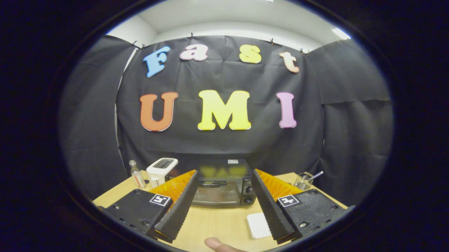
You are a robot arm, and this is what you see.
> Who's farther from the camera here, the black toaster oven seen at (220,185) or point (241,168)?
point (241,168)
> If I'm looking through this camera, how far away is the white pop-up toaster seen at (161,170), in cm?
42.4
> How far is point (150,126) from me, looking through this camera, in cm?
65.2
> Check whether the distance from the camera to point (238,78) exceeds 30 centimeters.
Yes.
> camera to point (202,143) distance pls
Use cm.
69.9
